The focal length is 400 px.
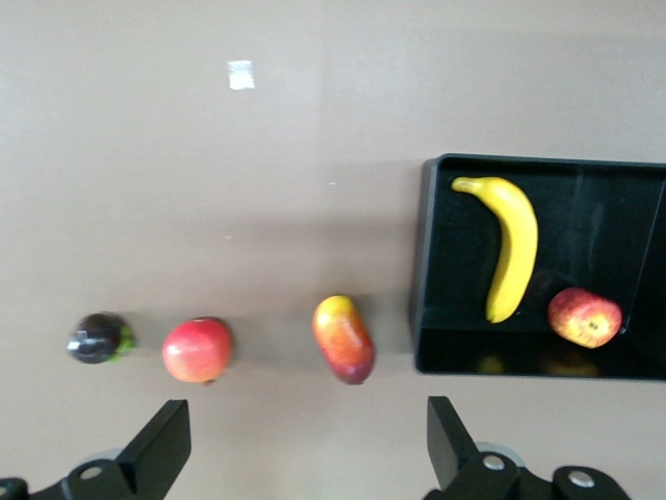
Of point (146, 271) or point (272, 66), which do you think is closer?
point (272, 66)

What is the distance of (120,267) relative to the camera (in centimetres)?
51.8

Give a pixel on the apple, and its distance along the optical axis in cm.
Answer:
(585, 318), 47.4 cm

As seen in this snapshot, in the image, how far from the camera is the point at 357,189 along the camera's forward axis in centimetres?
49.4

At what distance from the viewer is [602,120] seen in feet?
1.551

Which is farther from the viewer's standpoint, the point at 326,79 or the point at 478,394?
the point at 478,394

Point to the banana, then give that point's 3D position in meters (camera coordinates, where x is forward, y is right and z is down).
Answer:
(512, 249), at (0.486, 0.213, -0.006)

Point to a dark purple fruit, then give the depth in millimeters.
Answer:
(99, 338), 494 millimeters

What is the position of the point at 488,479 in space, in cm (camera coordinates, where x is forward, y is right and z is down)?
(9.8, 3.7, 5.5)

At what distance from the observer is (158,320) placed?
1.767 feet

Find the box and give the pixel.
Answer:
[432, 261]

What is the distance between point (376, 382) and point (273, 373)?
0.476 feet

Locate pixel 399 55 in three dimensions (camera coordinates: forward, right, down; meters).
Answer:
(0.453, 0.071, -0.224)

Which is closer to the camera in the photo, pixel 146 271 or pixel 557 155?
pixel 557 155

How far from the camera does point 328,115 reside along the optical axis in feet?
1.541

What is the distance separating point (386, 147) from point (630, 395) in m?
0.503

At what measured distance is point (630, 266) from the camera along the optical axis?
20.59 inches

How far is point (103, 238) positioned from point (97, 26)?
0.242m

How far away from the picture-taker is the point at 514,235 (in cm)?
48.0

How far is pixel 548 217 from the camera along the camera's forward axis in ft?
1.657

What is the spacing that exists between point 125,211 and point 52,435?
368 mm
